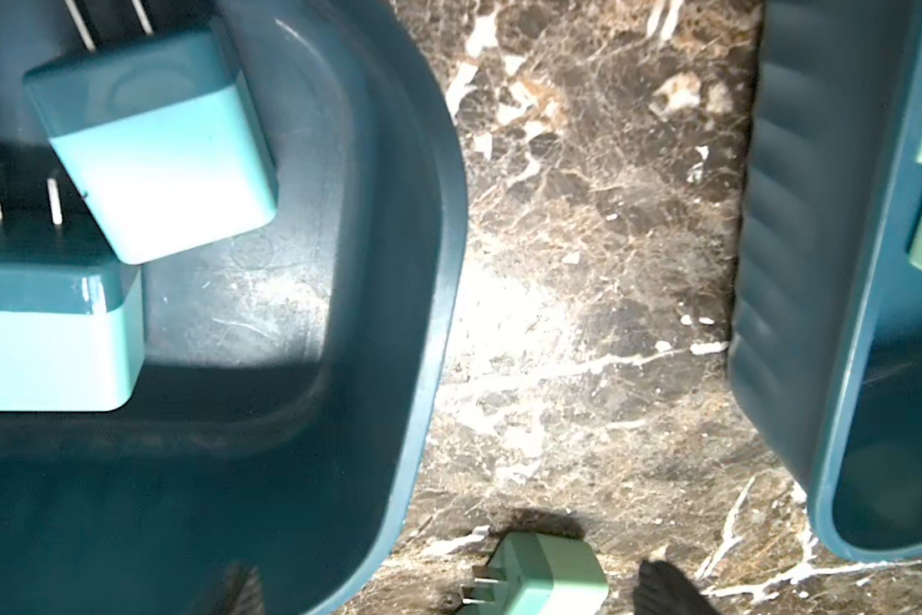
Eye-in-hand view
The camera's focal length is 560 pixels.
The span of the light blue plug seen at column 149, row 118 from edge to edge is 42 millimetres.
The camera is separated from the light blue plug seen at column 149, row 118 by 120 millimetres.
